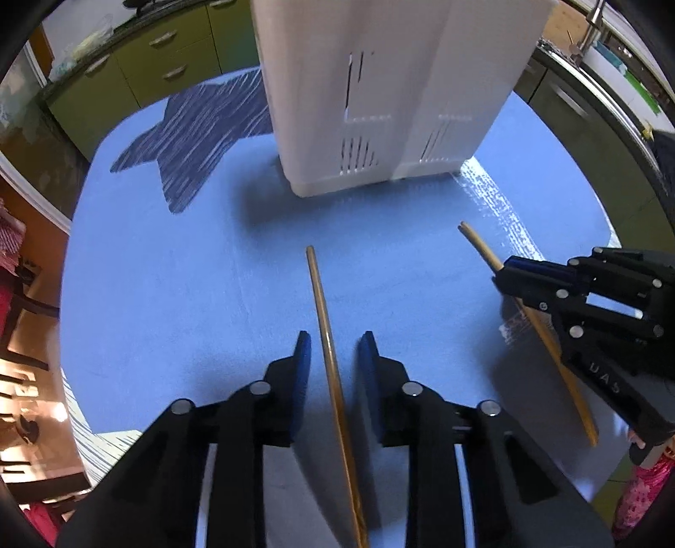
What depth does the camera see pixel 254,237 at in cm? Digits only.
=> 15.0
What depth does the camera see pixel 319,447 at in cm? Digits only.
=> 11.2
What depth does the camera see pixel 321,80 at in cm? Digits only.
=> 8.0
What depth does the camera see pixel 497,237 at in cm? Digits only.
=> 15.6
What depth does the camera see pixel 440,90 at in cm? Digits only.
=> 9.4
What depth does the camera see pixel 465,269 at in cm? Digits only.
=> 14.7
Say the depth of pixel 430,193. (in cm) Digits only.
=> 16.5
